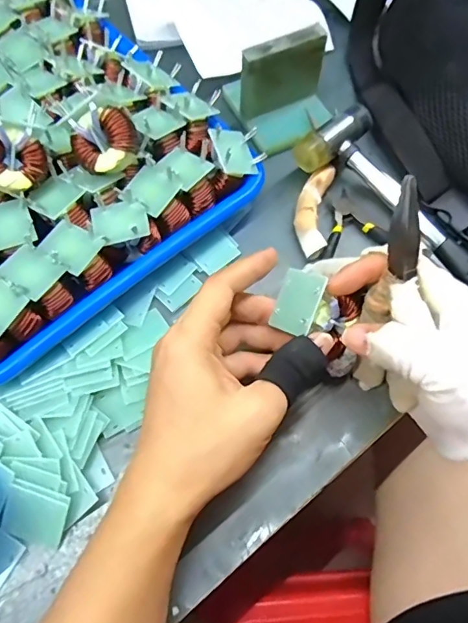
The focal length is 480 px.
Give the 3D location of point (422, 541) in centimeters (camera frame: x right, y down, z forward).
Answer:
(18.1, 22.2, 46.3)

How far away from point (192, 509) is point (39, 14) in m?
0.401

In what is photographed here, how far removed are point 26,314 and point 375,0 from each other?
1.236ft

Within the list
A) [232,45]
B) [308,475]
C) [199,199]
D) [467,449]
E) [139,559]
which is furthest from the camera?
[232,45]

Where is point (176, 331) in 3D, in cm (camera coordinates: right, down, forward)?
(-2.8, 1.0, 23.6)

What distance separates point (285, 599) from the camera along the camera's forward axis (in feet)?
1.660

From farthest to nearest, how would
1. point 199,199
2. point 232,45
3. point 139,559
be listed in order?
point 232,45 → point 199,199 → point 139,559

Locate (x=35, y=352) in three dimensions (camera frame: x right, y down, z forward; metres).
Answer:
(-0.119, 0.025, 0.288)

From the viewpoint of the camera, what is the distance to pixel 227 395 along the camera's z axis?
22.8cm

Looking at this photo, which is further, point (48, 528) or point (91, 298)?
point (91, 298)

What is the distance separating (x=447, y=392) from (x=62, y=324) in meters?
0.221

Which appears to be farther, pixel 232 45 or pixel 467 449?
pixel 232 45

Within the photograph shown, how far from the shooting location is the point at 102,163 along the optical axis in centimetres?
30.2

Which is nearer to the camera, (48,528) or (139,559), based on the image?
(139,559)

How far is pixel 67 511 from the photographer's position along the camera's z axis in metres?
0.265

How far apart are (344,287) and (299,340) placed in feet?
0.136

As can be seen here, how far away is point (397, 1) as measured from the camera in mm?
398

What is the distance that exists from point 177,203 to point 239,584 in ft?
2.585

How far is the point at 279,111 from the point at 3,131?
0.204 meters

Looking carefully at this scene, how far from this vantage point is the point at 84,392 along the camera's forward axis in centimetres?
29.0

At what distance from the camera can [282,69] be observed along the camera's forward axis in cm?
35.4

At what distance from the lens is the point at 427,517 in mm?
471

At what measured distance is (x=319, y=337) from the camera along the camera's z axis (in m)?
0.256
